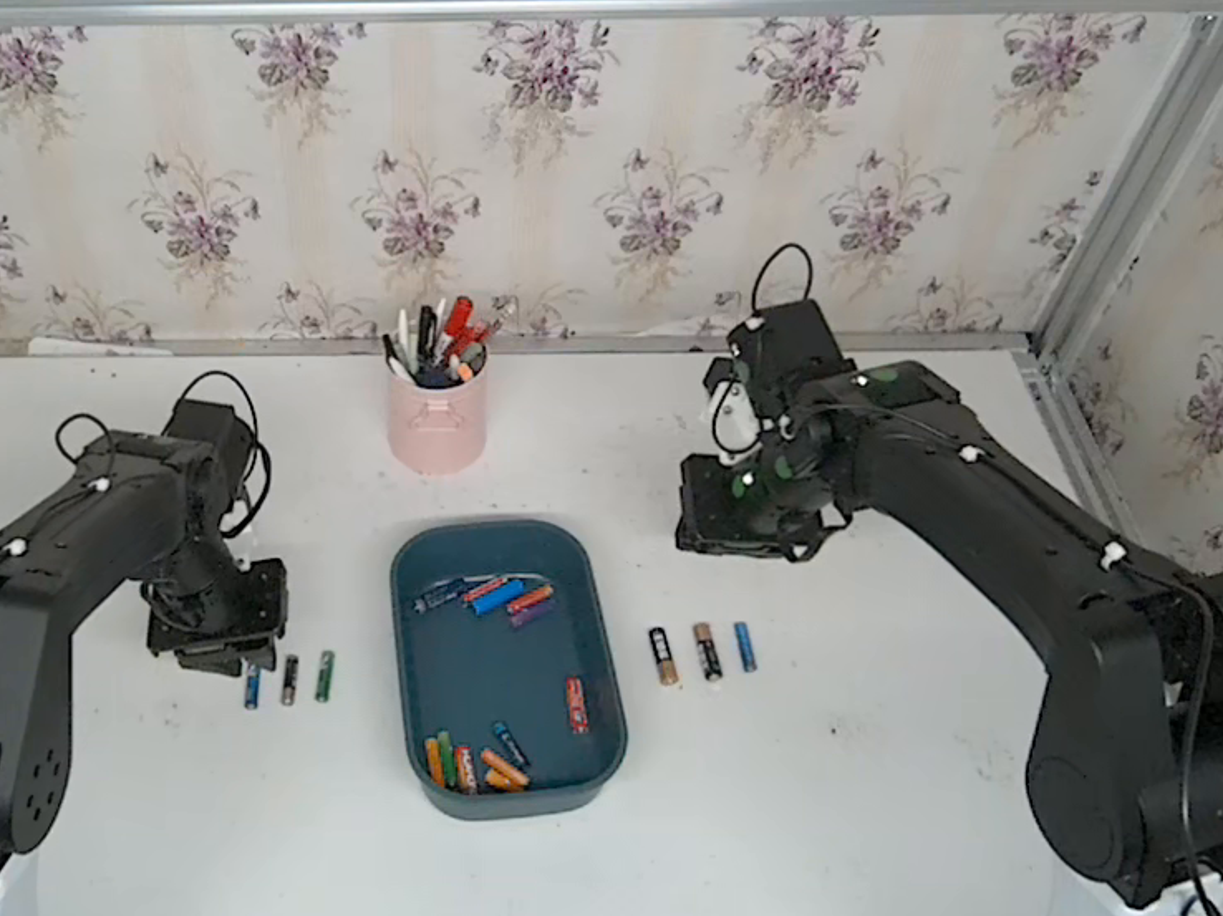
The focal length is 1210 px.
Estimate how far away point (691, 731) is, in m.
0.962
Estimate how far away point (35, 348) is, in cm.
124.1
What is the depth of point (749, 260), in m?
1.200
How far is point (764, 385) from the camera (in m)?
0.783
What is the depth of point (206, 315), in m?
1.238
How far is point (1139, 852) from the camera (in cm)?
51.5
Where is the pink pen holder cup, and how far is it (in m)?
(435, 434), 1.096 m
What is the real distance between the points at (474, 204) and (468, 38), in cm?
17.3
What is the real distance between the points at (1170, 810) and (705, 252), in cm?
77.4
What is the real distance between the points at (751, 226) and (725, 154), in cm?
9.4
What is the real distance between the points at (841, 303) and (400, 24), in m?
0.547
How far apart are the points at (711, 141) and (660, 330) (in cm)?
22.3
